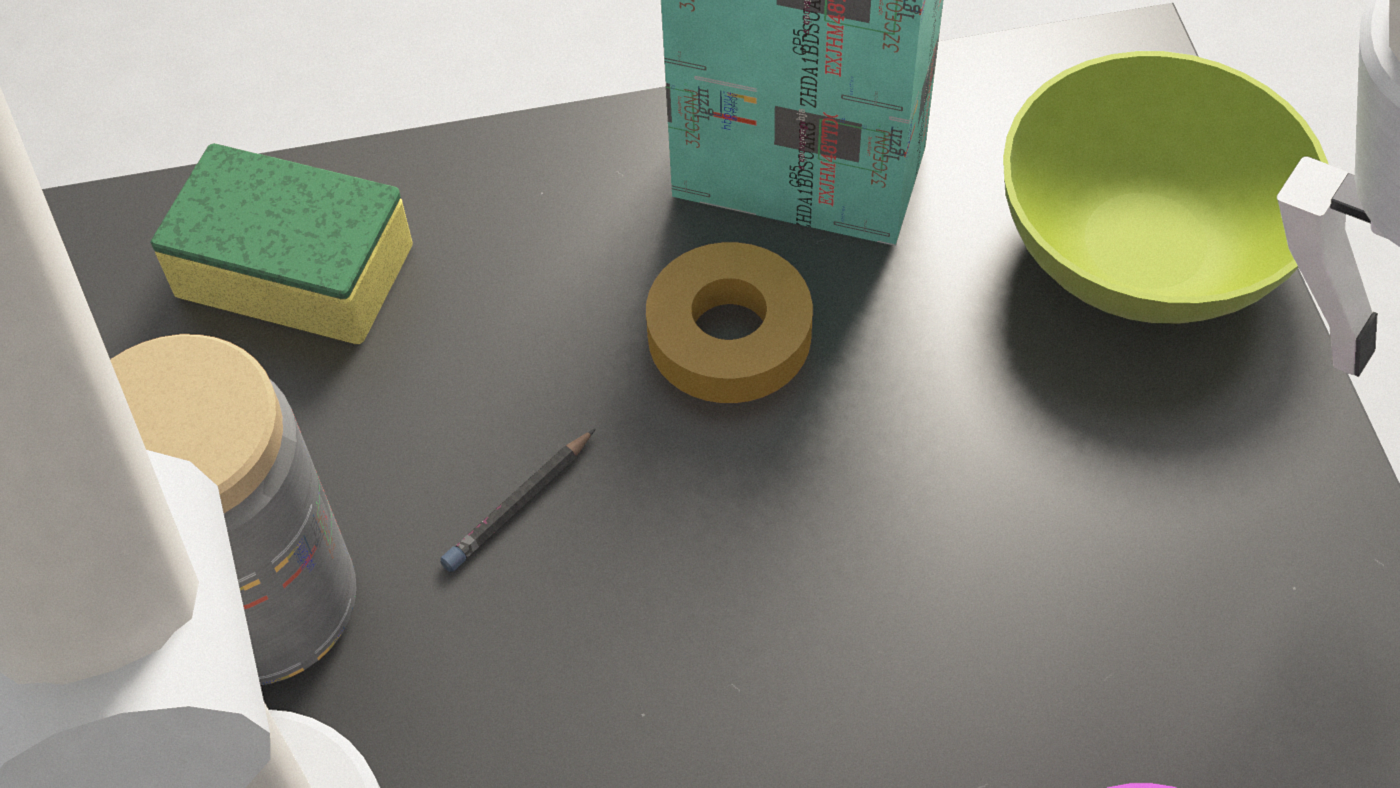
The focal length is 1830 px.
- Let me know the depth of the pencil seen at (513, 504). Answer in a sentence.
- The distance from the camera to the pencil seen at (513, 504) comes out to 73.6 cm.
- Let me know the depth of the spot at (1318, 285). Answer in a sentence.
- The distance from the camera to the spot at (1318, 285) comes out to 63.7 cm.
- Let me know the depth of the sponge seen at (284, 242). Answer in a sentence.
- The distance from the camera to the sponge seen at (284, 242) comes out to 77.0 cm.
- Let me know the depth of the bowl seen at (1156, 184). Answer in a sentence.
- The distance from the camera to the bowl seen at (1156, 184) comes out to 82.0 cm.
- Let me know the depth of the spot at (301, 717). Answer in a sentence.
- The distance from the camera to the spot at (301, 717) comes out to 66.1 cm.
- Let me know the depth of the spot at (1053, 155). Answer in a sentence.
- The distance from the camera to the spot at (1053, 155) comes out to 81.1 cm.
- what is distance between the spot at (1027, 158) and the pencil seen at (513, 504)
Answer in a sentence.
- Taking depth into account, the spot at (1027, 158) and the pencil seen at (513, 504) are 27.1 cm apart.
- Range to the spot at (214, 611)? Answer in a sentence.
- The spot at (214, 611) lies at roughly 48.8 cm from the camera.
